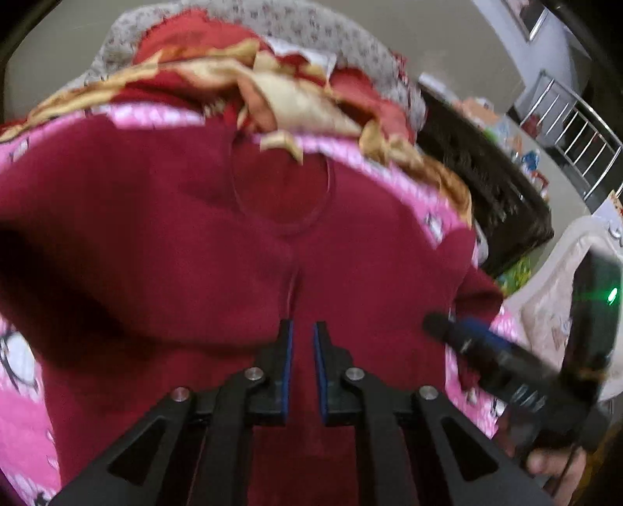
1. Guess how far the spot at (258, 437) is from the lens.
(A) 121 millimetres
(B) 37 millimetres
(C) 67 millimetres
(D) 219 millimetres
(A) 121 millimetres
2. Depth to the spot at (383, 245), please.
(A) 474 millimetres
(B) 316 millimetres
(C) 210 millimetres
(C) 210 millimetres
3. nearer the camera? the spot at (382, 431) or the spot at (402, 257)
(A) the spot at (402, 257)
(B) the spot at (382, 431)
(B) the spot at (382, 431)
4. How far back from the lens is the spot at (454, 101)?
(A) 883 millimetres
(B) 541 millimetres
(A) 883 millimetres
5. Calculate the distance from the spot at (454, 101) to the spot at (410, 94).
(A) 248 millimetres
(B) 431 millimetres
(B) 431 millimetres
